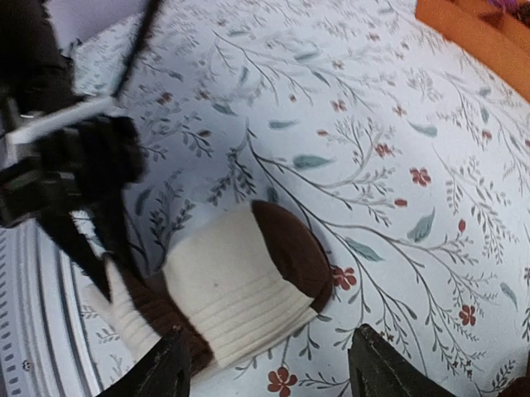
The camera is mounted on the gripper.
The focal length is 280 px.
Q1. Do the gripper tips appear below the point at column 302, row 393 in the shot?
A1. No.

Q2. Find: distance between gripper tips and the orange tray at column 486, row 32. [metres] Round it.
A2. About 0.36 metres straight-line.

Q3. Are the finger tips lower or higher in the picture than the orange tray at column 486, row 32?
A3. The finger tips are lower in the picture.

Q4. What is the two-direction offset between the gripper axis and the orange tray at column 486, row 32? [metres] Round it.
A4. It's 0.25 metres to the right and 0.16 metres up.

